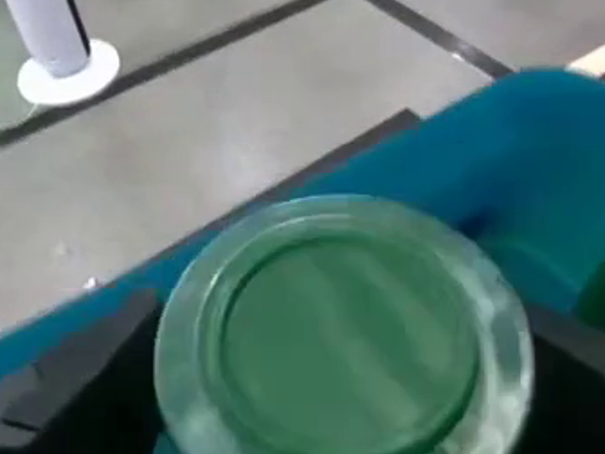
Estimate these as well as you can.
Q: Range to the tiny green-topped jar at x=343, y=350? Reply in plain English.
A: It's about 3.0 in away.
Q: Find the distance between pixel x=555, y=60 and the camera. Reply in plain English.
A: 67.0 in.
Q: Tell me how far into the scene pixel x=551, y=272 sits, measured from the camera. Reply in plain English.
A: It's roughly 7.7 in from the lens.
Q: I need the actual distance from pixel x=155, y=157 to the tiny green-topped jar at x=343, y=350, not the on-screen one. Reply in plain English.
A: Straight line: 57.4 in.
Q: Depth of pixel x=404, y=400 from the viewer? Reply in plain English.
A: Estimated at 2.8 in.
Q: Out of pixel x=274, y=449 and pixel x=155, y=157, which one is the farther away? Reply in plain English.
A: Pixel x=155, y=157 is further away.
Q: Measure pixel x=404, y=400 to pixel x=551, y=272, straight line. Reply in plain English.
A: Estimated: 5.6 in.
